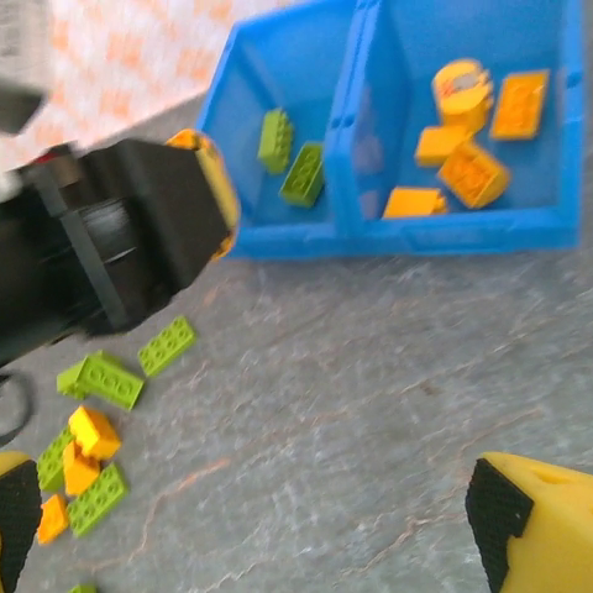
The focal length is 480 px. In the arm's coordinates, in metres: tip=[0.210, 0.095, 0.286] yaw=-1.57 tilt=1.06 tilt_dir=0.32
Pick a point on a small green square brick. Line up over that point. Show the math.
Small green square brick: pixel (104, 494)
Where the gripper would land: (465, 537)
Offset right in the picture ≈ -0.301 m
Offset up in the picture ≈ 0.044 m
Picture right, in the arm's axes = (cos(yaw), sin(yaw)) = (cos(-1.57), sin(-1.57)) = (0.001, -1.000)
Picture up, in the arm's axes = (-sin(yaw), cos(yaw)) = (1.000, 0.001)
Move = offset right · picture right + offset up · picture up = -0.301 · (0.001, -1.000) + 0.044 · (1.000, 0.001) = (0.044, 0.301) m
Goal = tip + move = (0.210, 0.095) + (0.044, 0.301) = (0.254, 0.396) m
Distance to move = √(0.044² + 0.301²) = 0.304 m
Lined up before moving (within 0.02 m)? 0.304 ≥ 0.02, so no
